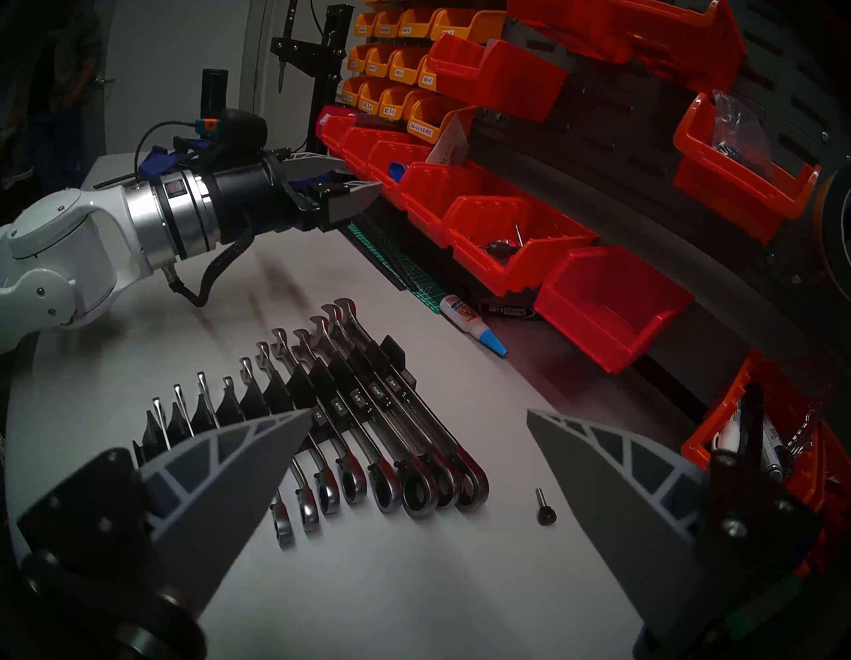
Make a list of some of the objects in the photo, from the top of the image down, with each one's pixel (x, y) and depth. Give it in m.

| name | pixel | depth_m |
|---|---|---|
| yellow plastic bin | [418, 23] | 0.465 |
| yellow plastic bin | [387, 25] | 0.528 |
| yellow plastic bin | [364, 25] | 0.612 |
| yellow plastic bin | [479, 27] | 0.395 |
| yellow plastic bin | [405, 64] | 0.549 |
| red plastic bin | [502, 76] | 0.330 |
| yellow plastic bin | [350, 92] | 0.685 |
| yellow plastic bin | [429, 116] | 0.542 |
| red plastic bin | [383, 153] | 0.470 |
| red plastic bin | [547, 234] | 0.419 |
| green cutting mat | [430, 293] | 0.467 |
| red plastic bin | [612, 304] | 0.368 |
| white glue bottle | [462, 315] | 0.412 |
| metal wrench | [447, 477] | 0.230 |
| metal wrench | [352, 478] | 0.219 |
| metal wrench | [386, 486] | 0.231 |
| metal wrench | [475, 492] | 0.228 |
| metal wrench | [420, 492] | 0.233 |

